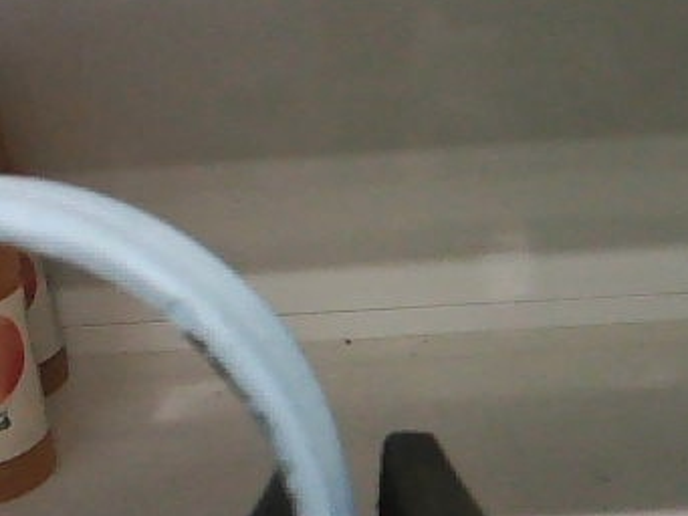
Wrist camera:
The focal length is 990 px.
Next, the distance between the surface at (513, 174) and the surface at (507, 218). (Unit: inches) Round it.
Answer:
1 in
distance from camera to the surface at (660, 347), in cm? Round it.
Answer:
61 cm
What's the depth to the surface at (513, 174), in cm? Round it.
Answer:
62 cm
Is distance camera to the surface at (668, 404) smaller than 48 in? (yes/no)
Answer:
yes
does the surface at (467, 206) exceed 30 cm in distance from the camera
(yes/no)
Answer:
yes
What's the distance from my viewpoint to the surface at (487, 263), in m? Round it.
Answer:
0.64 m
